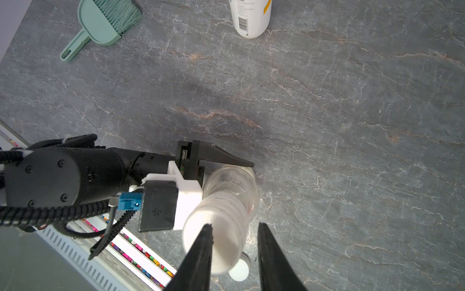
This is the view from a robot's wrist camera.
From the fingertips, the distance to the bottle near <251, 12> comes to 272 millimeters.
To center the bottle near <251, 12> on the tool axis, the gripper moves 23 millimeters to the right and 139 millimeters up.
